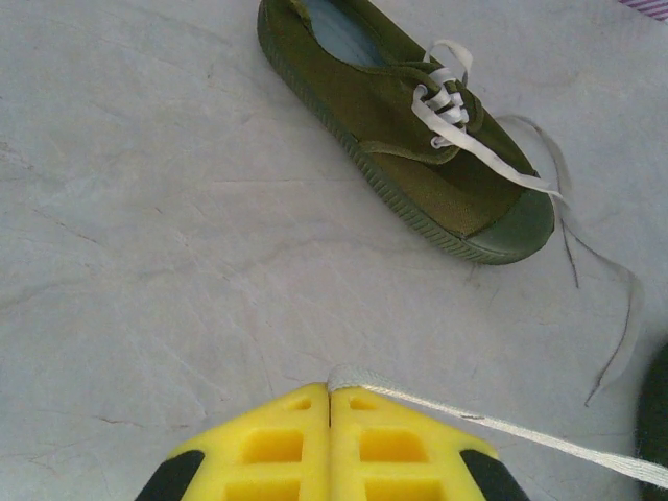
Q: Could you estimate how much farther the spot at (x=646, y=150) is from the camera than the spot at (x=403, y=454)?
A: 31.6 cm
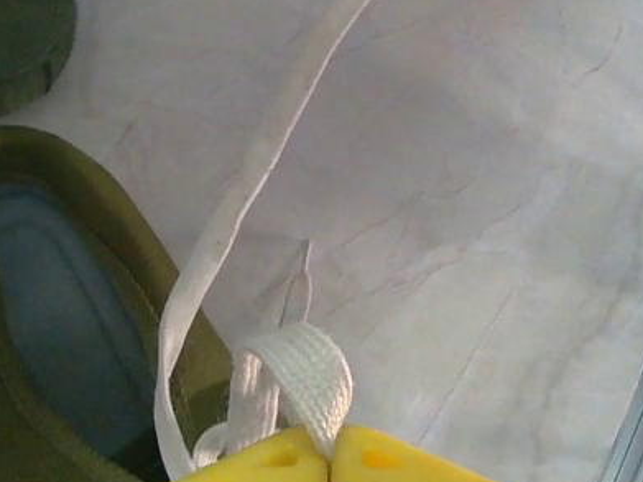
Q: Could you estimate how much farther the spot at (x=165, y=193) is from the camera than the spot at (x=96, y=293)?
A: 6.2 cm
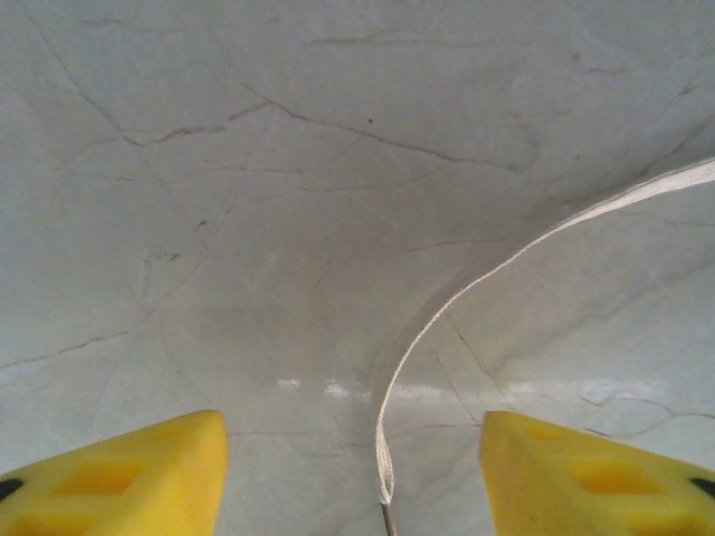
Q: Could you estimate how much farther the spot at (x=285, y=480) is from the camera than the spot at (x=150, y=115)?
A: 2.1 cm
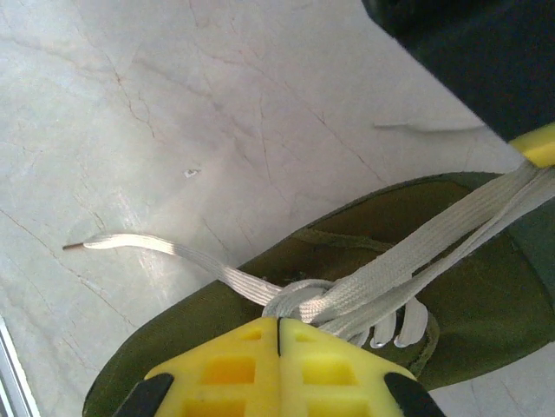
Q: Could you estimate how much farther the spot at (x=67, y=27) is from the camera than the spot at (x=426, y=23)?
A: 18.0 cm
